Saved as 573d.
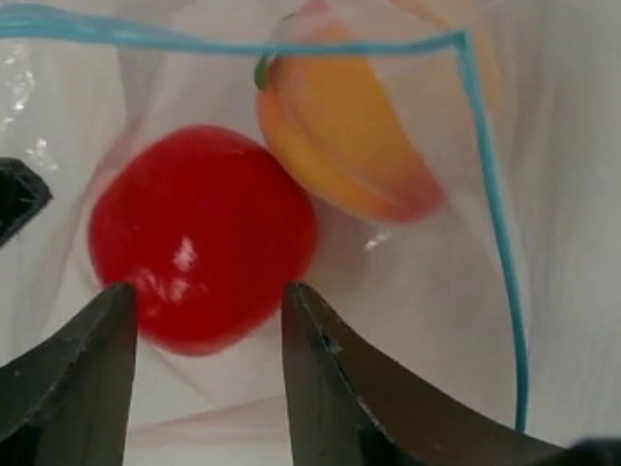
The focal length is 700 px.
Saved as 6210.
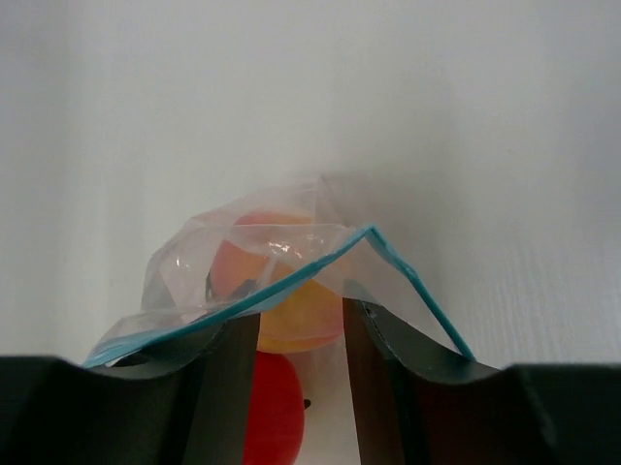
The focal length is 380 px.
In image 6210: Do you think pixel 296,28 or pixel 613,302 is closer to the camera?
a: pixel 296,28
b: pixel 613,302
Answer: b
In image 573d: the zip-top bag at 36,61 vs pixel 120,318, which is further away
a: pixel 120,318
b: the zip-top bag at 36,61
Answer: b
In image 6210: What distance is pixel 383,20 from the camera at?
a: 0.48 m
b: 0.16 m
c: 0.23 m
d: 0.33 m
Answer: c
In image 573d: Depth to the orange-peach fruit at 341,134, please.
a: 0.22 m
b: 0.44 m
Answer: a
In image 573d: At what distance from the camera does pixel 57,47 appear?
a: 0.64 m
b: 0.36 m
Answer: b
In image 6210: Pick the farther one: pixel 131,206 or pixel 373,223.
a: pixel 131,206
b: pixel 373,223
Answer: a
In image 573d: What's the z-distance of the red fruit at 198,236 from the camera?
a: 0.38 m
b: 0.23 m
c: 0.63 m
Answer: b
